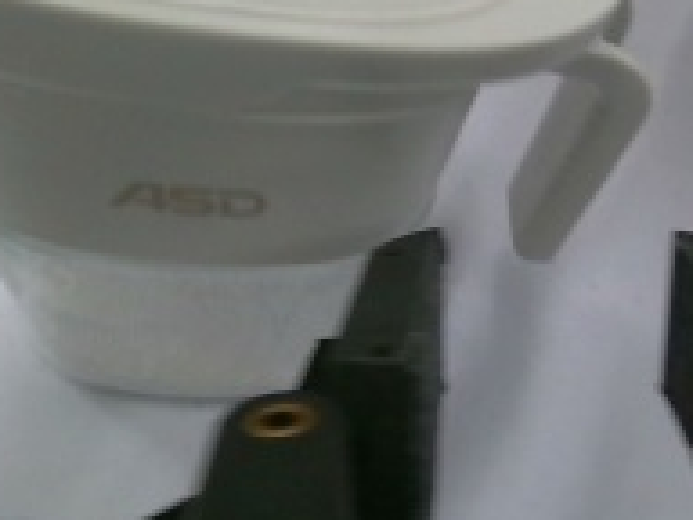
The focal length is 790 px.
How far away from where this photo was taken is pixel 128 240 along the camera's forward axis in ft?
0.366

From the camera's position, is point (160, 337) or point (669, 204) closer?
point (160, 337)

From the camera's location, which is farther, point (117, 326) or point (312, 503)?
point (117, 326)

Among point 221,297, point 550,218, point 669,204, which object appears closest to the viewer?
point 221,297

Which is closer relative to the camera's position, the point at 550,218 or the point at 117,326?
the point at 117,326

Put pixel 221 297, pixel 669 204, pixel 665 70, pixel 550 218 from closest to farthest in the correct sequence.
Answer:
pixel 221 297, pixel 550 218, pixel 669 204, pixel 665 70

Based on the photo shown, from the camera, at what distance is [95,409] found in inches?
6.69

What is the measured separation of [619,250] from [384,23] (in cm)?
14.6

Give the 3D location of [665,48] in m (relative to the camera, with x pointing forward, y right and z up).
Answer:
(0.242, 0.103, 0.069)

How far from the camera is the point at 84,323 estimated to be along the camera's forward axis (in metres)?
0.148

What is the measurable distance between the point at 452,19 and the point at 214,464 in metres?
0.049

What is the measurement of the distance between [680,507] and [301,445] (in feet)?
0.466

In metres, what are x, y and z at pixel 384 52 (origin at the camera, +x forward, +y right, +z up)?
(0.080, 0.004, 0.021)

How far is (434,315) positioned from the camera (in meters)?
0.101

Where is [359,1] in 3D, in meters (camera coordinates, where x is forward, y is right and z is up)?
(0.081, 0.002, 0.026)

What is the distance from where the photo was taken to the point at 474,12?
82 millimetres

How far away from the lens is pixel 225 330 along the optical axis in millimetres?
149

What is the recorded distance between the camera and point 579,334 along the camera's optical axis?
0.193 m

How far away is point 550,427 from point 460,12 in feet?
0.409

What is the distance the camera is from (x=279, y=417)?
7.6cm

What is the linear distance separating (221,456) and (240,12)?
0.041 metres

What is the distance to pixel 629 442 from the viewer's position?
0.182 metres

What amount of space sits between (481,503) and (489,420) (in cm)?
1.9
